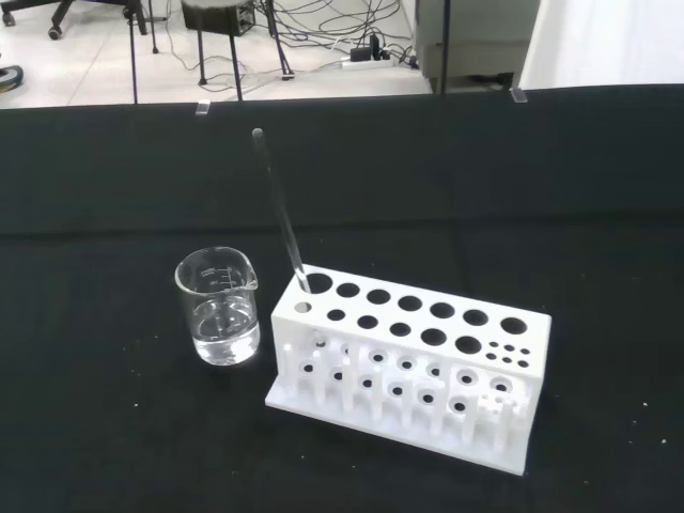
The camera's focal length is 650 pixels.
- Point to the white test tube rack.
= column 412, row 364
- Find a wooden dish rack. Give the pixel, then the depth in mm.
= not in this picture
